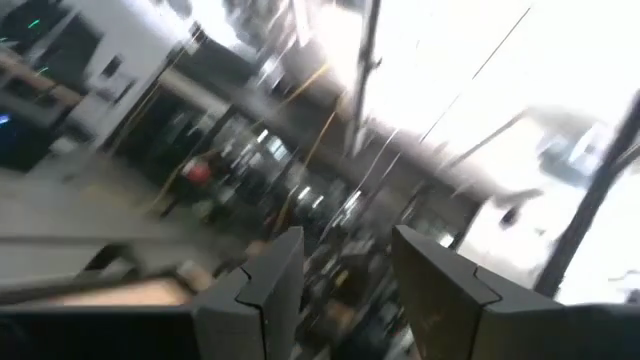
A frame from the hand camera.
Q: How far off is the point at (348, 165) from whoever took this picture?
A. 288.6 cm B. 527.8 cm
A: B.
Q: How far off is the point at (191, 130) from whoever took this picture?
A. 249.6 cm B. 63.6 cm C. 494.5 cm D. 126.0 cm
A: C.
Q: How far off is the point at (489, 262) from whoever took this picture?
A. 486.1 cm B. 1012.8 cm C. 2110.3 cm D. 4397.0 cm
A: A.
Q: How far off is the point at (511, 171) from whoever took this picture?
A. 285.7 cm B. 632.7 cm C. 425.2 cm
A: C.
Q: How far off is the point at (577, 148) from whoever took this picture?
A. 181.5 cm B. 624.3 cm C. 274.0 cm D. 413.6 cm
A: C.
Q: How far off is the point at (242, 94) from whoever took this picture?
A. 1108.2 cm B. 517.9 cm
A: B.
